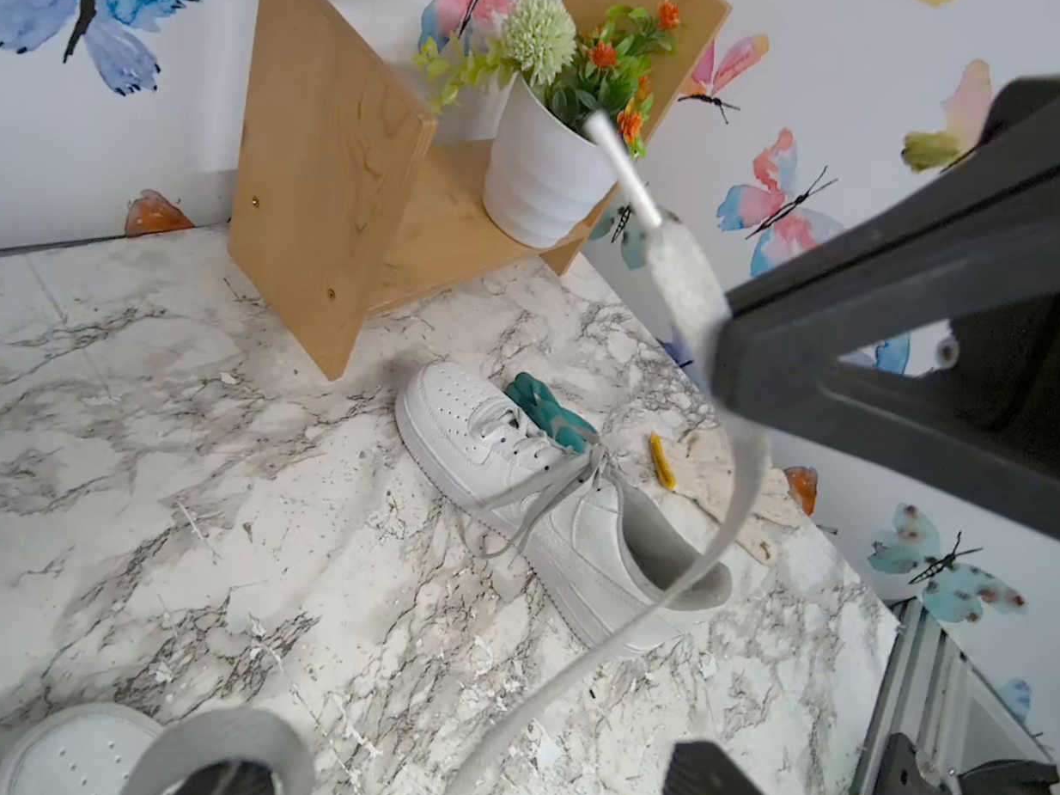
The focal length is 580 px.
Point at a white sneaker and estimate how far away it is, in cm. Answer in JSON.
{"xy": [605, 548], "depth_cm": 40.2}
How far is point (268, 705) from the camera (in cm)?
34.2
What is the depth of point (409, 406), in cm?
46.7
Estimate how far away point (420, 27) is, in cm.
53.1
